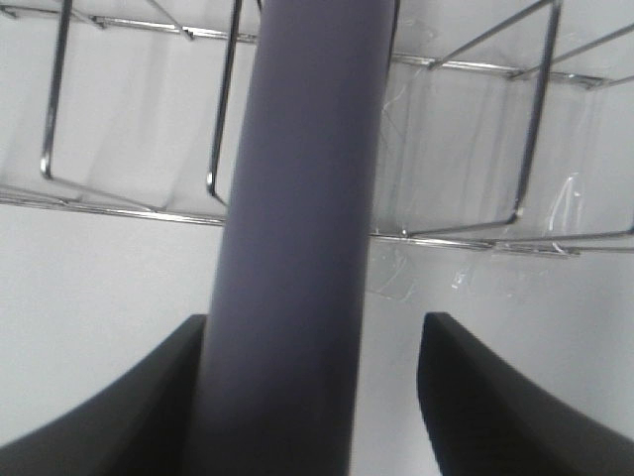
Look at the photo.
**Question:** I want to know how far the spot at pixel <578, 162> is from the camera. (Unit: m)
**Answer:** 0.226

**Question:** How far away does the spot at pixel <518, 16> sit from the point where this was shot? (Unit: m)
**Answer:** 0.223

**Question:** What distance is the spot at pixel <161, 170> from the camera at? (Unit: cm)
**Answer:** 21.9

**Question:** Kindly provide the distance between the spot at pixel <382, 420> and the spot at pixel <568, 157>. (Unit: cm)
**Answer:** 14.6

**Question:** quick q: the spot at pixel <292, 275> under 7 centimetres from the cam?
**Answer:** no

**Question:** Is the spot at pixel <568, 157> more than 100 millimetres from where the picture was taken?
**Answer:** yes

